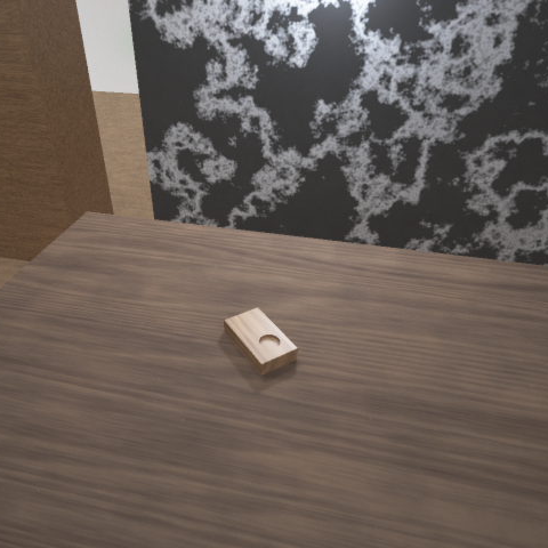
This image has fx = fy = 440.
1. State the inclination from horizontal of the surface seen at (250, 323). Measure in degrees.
0
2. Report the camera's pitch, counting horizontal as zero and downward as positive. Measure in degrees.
35
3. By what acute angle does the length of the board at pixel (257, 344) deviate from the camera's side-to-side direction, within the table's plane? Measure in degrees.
56
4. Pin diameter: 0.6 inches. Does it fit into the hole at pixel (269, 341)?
yes
